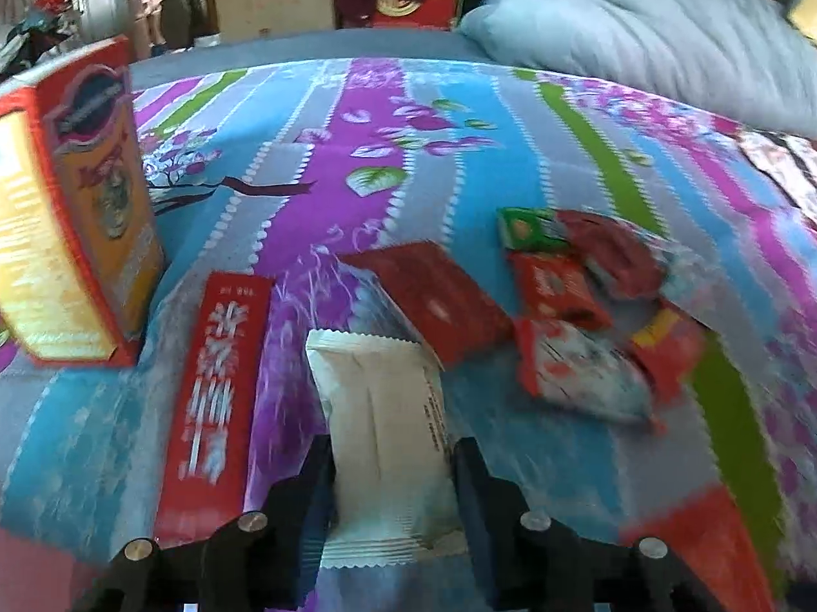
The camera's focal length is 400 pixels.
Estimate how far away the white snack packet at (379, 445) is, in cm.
11.9
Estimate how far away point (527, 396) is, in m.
0.155
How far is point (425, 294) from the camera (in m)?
0.181
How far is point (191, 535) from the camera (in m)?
0.113
